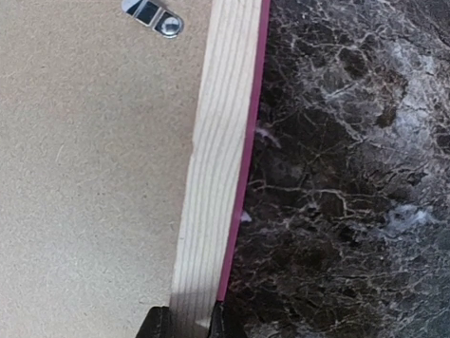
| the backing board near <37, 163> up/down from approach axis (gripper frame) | up: 0.027 m |
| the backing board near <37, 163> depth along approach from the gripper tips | 0.053 m |
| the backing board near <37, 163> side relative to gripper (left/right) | left |
